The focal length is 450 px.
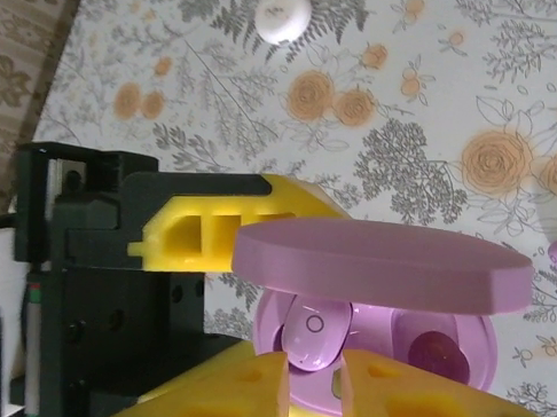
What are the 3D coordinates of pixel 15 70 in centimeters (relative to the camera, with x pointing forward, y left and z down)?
(58.9, 33.6, -17.7)

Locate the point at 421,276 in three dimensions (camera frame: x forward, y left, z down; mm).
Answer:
(70, -23, 11)

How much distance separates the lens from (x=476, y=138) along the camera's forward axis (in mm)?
274

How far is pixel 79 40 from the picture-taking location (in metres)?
0.531

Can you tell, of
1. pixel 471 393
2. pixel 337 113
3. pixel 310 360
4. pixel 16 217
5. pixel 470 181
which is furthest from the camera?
pixel 337 113

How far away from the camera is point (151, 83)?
1.478 ft

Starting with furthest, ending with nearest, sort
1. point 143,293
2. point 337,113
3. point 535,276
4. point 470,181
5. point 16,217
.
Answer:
point 337,113 > point 470,181 > point 535,276 > point 143,293 > point 16,217

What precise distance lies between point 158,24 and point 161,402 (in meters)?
0.454

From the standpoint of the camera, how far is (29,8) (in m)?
0.576

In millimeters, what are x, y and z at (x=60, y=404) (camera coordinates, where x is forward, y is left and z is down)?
(121, 57, 51)

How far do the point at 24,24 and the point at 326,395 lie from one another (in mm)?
638

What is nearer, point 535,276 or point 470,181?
point 535,276

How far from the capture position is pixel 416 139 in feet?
0.969

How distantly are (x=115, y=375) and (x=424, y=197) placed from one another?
0.217 meters

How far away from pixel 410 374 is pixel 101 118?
0.477m

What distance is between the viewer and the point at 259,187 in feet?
0.375

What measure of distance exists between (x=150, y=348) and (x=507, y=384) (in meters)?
0.204

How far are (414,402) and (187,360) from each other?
0.092 meters

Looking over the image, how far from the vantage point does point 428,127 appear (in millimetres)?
292

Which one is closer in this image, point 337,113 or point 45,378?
point 45,378

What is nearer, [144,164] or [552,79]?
[144,164]

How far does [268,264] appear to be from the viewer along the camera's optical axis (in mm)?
80

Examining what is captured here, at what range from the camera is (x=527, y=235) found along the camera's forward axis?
251 mm
